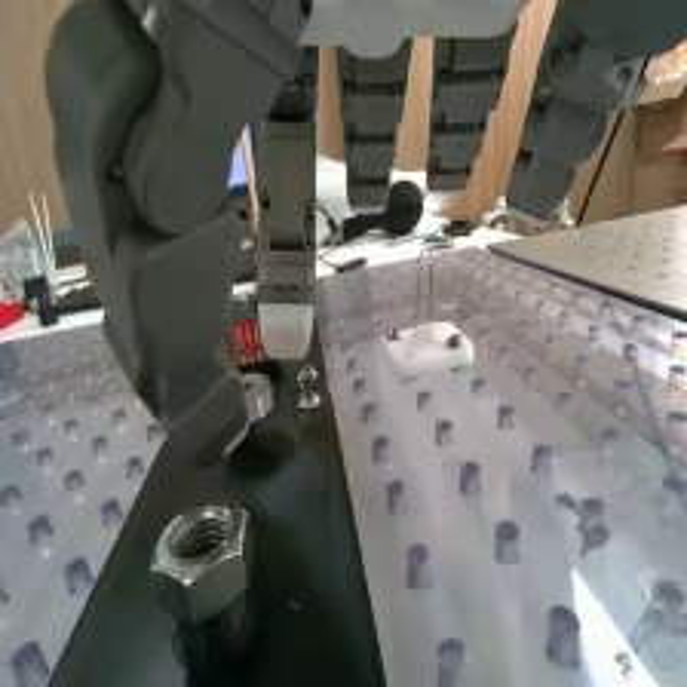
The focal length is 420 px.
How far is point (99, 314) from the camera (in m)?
0.79
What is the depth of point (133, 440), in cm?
19.0
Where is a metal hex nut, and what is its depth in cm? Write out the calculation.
Position in the image: (200, 559)
Opposite edges: (151, 564), (249, 564)
Size in the image = 249 - 151 = 98 px
Actual size ≈ 1.9 cm
Distance = focal length · actual size / size in the image = 420 · 1.9 / 98 = 8.1 cm
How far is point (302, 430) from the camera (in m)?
0.16
